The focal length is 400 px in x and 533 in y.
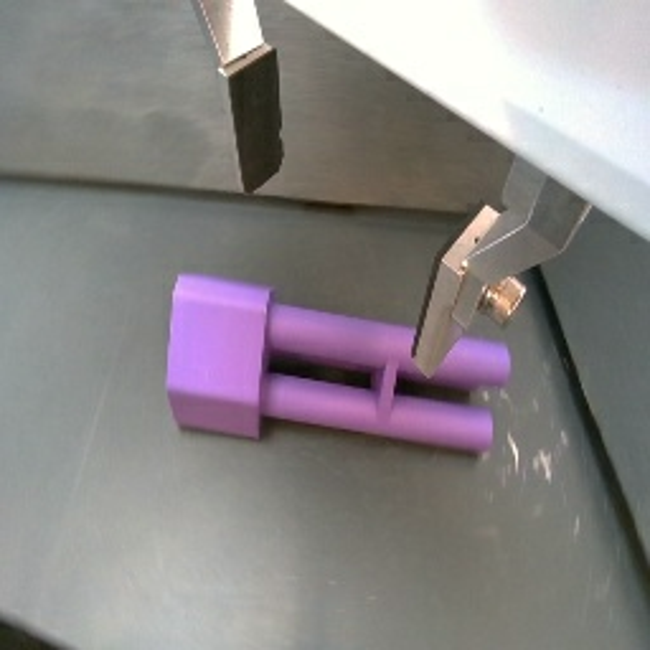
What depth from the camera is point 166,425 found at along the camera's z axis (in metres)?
0.19

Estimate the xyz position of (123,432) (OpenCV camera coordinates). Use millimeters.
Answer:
(-94, 39, 190)

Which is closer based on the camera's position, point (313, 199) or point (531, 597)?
point (531, 597)

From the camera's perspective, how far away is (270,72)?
133 mm

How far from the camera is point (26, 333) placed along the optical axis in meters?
0.21

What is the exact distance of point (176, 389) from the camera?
171 mm

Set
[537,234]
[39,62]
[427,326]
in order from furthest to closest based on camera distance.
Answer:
[39,62], [427,326], [537,234]

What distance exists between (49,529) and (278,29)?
0.804 feet

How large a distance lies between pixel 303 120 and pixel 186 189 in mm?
87

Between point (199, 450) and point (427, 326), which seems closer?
point (427, 326)

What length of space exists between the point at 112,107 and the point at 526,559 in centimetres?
31.0

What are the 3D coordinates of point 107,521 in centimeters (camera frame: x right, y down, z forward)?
(-9.1, 6.4, 17.0)

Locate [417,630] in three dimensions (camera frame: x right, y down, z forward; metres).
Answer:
(0.040, 0.092, 0.157)

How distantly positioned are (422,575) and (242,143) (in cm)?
14.9

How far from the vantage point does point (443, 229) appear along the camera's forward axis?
277 mm

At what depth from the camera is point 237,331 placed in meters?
0.17

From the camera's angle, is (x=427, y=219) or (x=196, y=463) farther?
(x=427, y=219)

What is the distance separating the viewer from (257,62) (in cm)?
12.7

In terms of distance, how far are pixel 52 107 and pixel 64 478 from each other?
19.4cm

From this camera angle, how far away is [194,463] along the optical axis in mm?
185

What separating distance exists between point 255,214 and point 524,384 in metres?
0.19

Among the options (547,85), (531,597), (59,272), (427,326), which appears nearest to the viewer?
(547,85)

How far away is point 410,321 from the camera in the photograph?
235mm
